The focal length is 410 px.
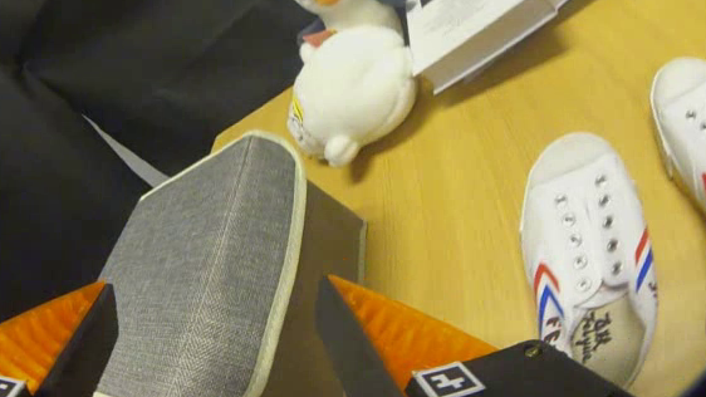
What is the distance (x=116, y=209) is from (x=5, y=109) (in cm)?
40.5

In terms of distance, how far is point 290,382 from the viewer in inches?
9.99

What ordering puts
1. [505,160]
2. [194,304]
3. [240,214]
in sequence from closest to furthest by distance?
[194,304], [240,214], [505,160]

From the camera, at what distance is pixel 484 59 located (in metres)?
0.39

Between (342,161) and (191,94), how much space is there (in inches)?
23.23

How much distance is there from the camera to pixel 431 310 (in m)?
0.34

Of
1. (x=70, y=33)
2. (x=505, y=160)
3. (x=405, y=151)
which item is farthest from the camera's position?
(x=70, y=33)

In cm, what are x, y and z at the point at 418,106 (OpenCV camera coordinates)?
(8.5, -12.4, 49.5)

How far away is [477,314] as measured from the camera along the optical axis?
309 mm

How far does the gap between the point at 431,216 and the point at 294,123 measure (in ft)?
0.82

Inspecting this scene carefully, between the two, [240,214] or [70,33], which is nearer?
[240,214]

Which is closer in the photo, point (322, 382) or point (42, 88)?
point (322, 382)

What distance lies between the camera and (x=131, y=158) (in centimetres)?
103.0

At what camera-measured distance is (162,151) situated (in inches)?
41.23

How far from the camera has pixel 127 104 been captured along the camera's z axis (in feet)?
2.98

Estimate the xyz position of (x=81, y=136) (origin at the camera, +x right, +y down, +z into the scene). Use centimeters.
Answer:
(-67.5, -16.3, 85.9)

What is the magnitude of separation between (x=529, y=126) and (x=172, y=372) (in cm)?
36.7

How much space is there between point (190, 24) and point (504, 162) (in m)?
0.70

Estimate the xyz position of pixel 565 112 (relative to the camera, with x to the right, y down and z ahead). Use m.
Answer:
(0.208, -0.076, 0.346)

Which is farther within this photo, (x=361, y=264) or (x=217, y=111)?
(x=217, y=111)

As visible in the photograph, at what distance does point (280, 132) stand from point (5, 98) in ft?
2.26

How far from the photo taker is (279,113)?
76.3 centimetres

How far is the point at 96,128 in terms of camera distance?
3.035 ft
